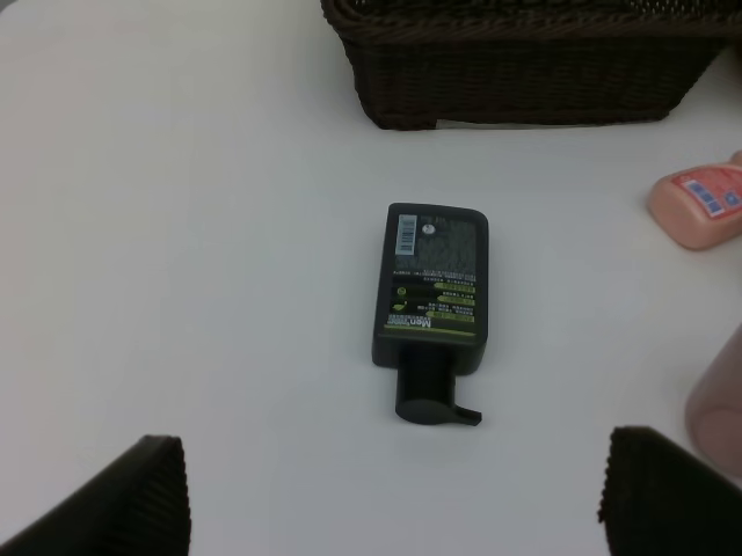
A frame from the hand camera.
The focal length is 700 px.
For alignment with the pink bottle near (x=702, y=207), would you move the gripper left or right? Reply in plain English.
Pretty sure it's right.
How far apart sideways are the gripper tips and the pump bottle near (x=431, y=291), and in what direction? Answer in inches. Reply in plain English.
Something like 1.2 inches to the right.
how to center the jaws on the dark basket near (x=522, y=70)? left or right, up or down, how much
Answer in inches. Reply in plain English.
Approximately 3.8 inches to the right and 0.8 inches up.
